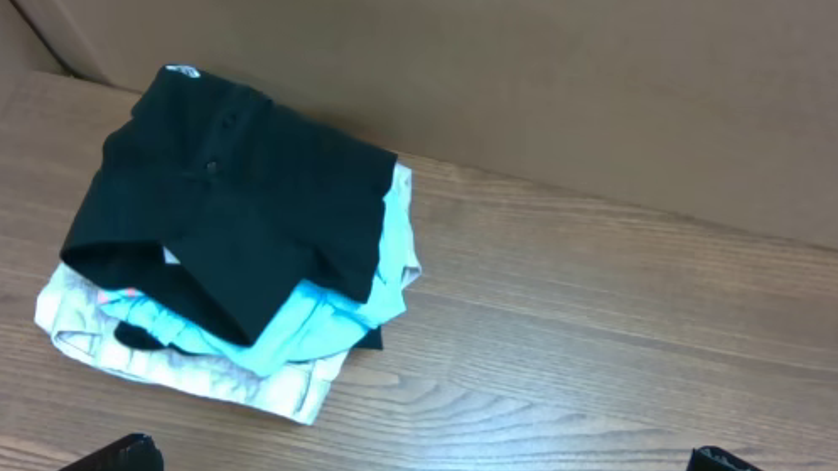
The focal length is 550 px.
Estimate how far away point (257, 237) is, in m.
0.367
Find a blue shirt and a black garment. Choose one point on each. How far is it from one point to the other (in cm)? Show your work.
Blue shirt: at (316, 313), depth ≈ 42.0 cm
Black garment: at (223, 203), depth ≈ 37.1 cm
Difference in the image plane ≈ 9.4 cm
Depth difference = 42.0 − 37.1 = 4.9 cm
Total distance = √(difference in the image plane² + depth difference²) = √(9.4² + 4.9²) = 10.6 cm
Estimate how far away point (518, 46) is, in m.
0.441
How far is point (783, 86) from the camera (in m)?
0.430
